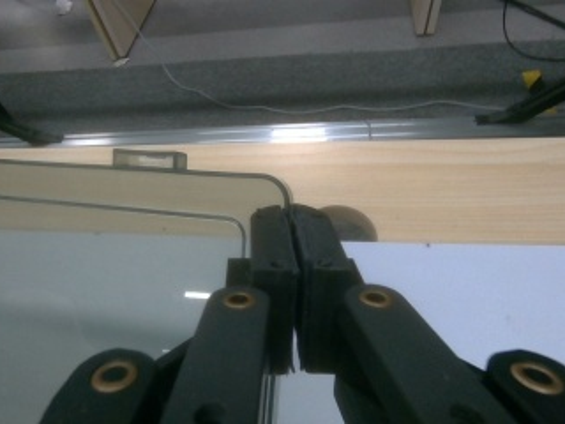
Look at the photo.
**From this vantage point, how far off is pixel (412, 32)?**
It's 1.49 meters away.

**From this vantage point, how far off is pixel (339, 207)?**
It's 0.26 meters away.

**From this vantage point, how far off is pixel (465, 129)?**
It's 1.16 meters away.

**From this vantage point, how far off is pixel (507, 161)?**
It's 0.27 meters away.

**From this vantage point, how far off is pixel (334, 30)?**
It's 1.55 meters away.

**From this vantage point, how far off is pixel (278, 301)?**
It's 0.08 meters away.

